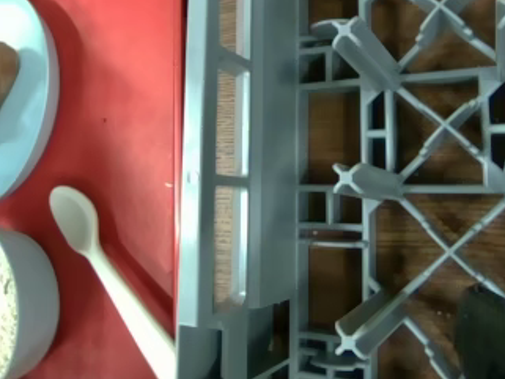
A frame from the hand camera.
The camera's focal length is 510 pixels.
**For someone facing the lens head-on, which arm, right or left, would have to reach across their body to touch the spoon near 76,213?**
left

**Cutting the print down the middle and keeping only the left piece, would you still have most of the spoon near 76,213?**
yes

